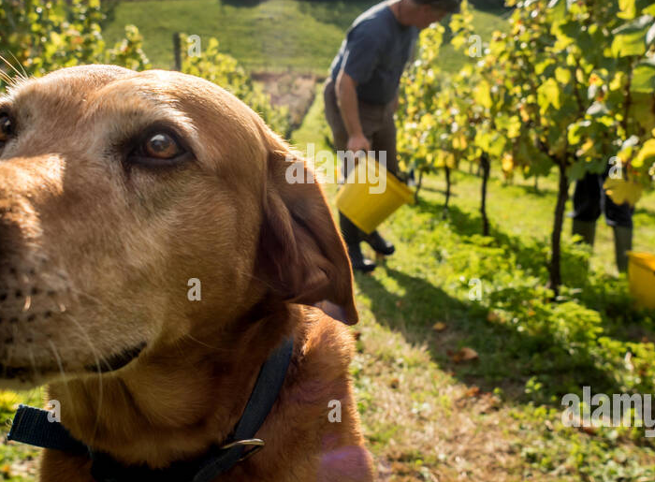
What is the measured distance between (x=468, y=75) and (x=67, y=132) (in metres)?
8.67

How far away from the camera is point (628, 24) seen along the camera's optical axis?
313cm

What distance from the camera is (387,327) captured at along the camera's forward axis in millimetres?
5357

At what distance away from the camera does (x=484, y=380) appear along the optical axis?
14.6ft

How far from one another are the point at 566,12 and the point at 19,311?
14.8ft

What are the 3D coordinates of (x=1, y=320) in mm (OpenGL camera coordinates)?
(-723, -174, -1239)

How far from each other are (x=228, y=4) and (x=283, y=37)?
388 inches

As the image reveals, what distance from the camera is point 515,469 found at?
11.3 ft

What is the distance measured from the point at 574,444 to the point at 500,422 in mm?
498

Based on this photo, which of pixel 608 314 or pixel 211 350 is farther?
pixel 608 314

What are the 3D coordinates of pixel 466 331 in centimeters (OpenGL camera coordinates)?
(134, -87, -533)

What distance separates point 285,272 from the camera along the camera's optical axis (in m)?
1.96

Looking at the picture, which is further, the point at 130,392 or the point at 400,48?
the point at 400,48

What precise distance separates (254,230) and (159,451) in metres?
0.78

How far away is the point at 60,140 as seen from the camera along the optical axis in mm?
1714

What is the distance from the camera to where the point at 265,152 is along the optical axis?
6.75 feet

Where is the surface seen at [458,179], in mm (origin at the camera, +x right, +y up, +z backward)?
(5140, 2462, -21398)

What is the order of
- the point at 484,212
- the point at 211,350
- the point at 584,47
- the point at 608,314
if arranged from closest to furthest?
the point at 211,350, the point at 584,47, the point at 608,314, the point at 484,212

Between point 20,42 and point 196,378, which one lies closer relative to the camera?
point 196,378

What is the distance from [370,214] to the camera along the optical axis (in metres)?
4.67

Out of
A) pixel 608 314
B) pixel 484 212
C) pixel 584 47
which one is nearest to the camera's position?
pixel 584 47

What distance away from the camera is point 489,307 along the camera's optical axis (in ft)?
18.5

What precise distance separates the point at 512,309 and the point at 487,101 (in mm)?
2968
